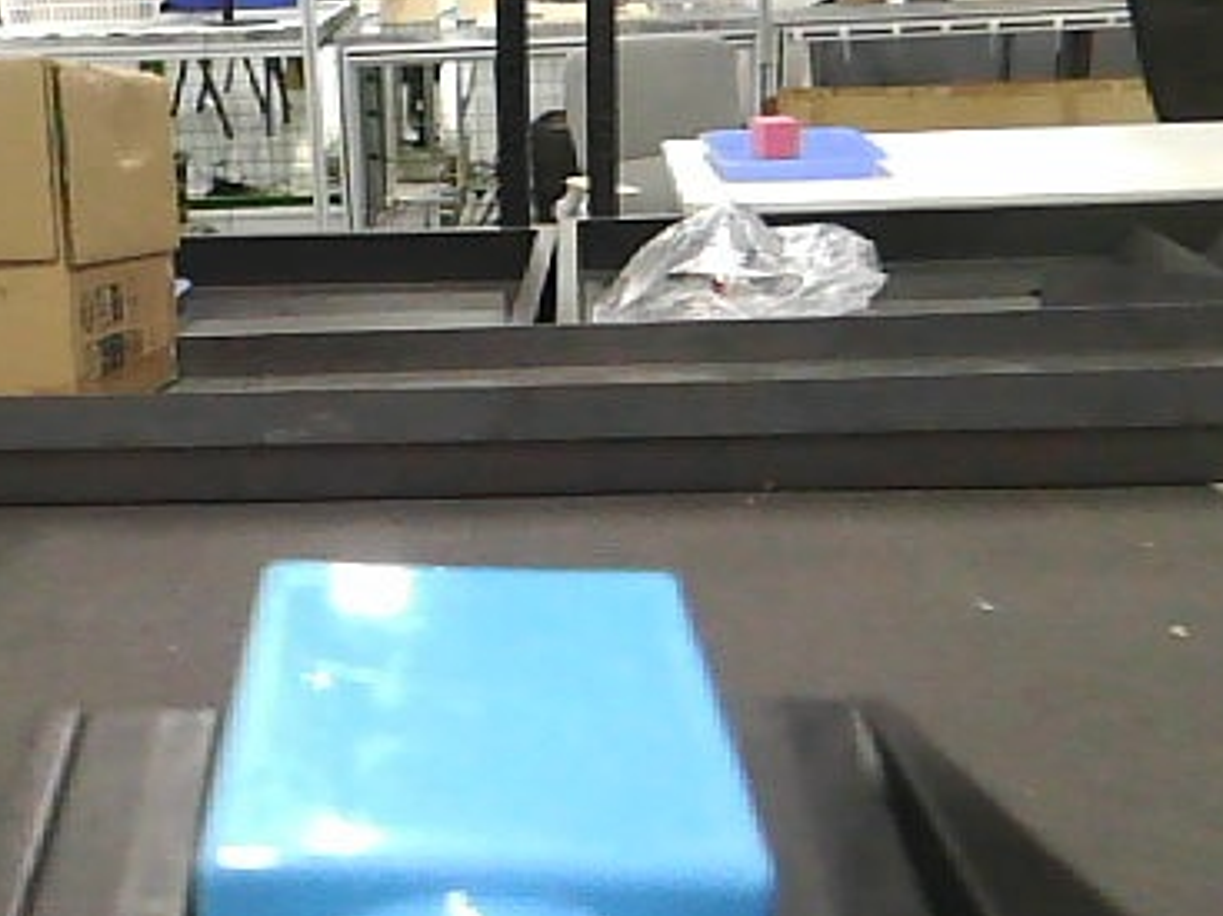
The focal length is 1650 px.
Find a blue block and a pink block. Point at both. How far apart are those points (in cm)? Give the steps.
Blue block: pixel (484, 881), depth: about 8.1 cm
Pink block: pixel (774, 134), depth: about 232.0 cm
Gap in the image plane: about 57.3 cm
Depth gap = 232.0 - 8.1 = 223.9 cm
Straight-line distance = sqrt(gap in the image plane^2 + depth gap^2) = sqrt(57.3^2 + 223.9^2) = 231.1 cm
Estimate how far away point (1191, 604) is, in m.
0.868
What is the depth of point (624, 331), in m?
1.265
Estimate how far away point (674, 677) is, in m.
0.098
